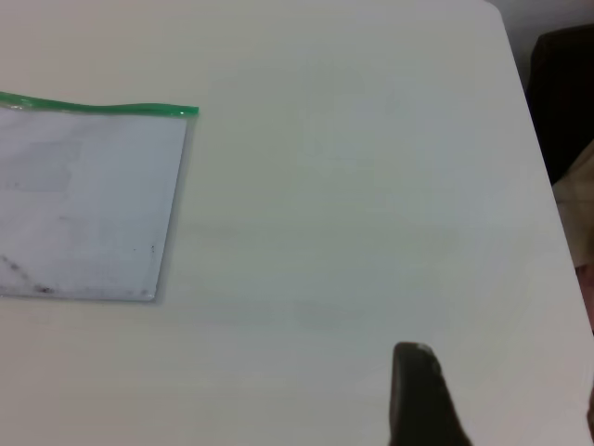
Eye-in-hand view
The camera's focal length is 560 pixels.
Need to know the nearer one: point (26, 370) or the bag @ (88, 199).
point (26, 370)

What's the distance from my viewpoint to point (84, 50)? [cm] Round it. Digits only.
68

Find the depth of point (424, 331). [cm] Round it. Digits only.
50

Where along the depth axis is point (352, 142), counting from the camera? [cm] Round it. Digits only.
61

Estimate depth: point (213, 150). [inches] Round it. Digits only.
24

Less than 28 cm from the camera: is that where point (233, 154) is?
No

